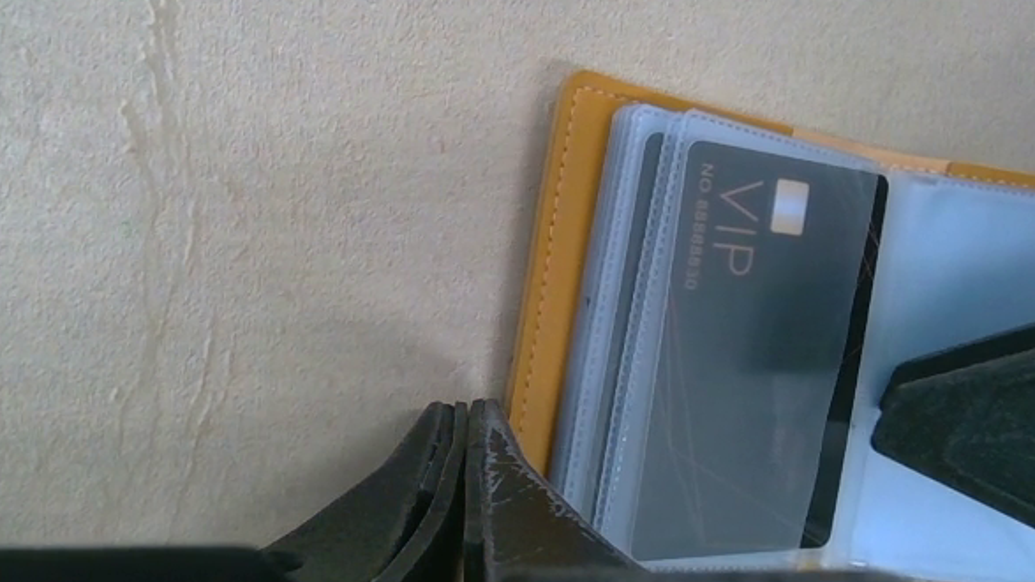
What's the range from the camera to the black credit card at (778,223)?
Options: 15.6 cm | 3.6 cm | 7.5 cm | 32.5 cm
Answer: 15.6 cm
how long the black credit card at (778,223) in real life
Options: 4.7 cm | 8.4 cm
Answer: 8.4 cm
